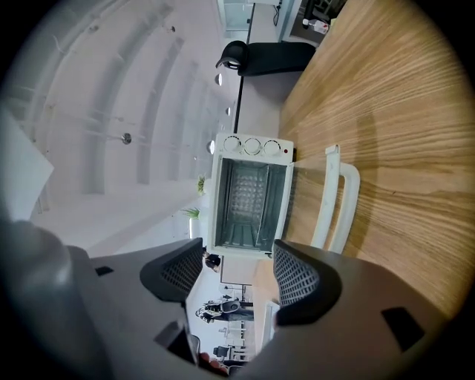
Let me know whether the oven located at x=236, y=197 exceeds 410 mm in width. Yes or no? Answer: no
